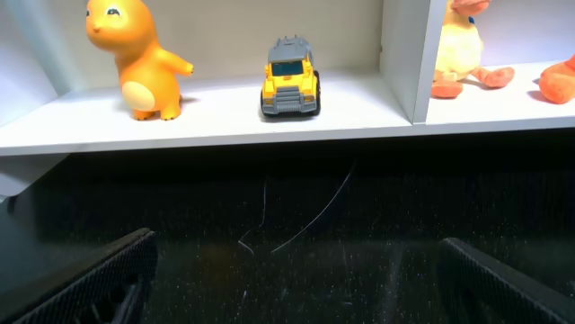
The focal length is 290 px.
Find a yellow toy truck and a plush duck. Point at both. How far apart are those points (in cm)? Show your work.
Yellow toy truck: pixel (290, 91), depth: about 29.5 cm
Plush duck: pixel (458, 63), depth: about 33.9 cm
Offset in the image plane: about 20.4 cm
Depth offset = 33.9 - 29.5 = 4.4 cm
Straight-line distance = sqrt(offset in the image plane^2 + depth offset^2) = sqrt(20.4^2 + 4.4^2) = 20.9 cm
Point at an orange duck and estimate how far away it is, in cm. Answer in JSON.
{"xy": [558, 76], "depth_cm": 29.6}
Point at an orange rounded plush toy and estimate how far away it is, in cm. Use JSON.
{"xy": [120, 27], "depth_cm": 28.3}
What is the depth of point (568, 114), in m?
0.273
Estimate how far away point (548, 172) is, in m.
0.340
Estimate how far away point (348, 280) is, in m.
0.254
